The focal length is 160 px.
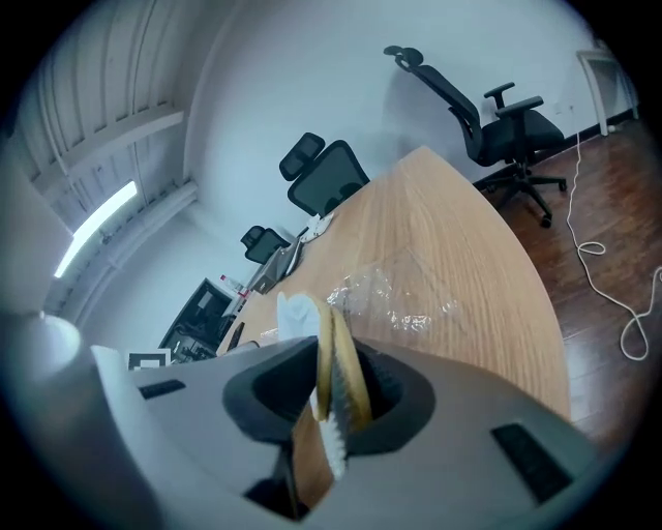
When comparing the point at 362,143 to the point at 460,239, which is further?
the point at 362,143

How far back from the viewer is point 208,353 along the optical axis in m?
2.025

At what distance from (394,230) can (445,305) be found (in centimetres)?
16.5

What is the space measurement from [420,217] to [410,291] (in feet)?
0.426

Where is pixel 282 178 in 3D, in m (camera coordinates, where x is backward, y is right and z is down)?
(-1.540, -0.508, -0.910)

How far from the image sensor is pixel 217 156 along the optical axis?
1.477m

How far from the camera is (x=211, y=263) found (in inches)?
95.35

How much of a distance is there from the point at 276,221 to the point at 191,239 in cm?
176.4

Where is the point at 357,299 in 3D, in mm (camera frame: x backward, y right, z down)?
(-213, 38, 52)

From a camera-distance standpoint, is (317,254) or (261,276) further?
(261,276)

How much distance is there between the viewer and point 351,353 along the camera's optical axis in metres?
0.084

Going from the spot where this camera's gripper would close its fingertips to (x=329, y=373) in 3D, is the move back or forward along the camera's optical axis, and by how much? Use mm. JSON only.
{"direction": "back", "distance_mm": 24}

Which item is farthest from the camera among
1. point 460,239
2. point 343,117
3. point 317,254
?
point 343,117

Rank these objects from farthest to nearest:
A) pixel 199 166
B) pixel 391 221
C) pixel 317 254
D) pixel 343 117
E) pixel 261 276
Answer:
1. pixel 199 166
2. pixel 343 117
3. pixel 261 276
4. pixel 317 254
5. pixel 391 221

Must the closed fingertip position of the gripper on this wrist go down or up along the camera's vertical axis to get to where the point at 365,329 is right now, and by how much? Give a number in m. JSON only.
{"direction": "down", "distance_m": 0.024}

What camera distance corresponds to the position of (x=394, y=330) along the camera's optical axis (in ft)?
0.462

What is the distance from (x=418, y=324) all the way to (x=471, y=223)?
0.131 metres

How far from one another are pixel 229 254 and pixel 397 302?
10.426 ft

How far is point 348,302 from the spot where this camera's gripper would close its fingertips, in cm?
12.2

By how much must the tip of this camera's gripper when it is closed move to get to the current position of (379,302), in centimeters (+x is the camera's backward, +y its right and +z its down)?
(-7.4, 6.6, -0.5)

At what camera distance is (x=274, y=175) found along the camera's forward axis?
1.530 m

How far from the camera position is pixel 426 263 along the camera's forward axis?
0.531 feet

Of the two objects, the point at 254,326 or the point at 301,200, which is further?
the point at 301,200

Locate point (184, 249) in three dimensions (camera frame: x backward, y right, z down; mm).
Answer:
(-2145, -2526, -220)

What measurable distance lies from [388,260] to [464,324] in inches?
5.27

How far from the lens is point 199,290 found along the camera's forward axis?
2.236 metres

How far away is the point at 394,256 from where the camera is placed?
8.37 inches
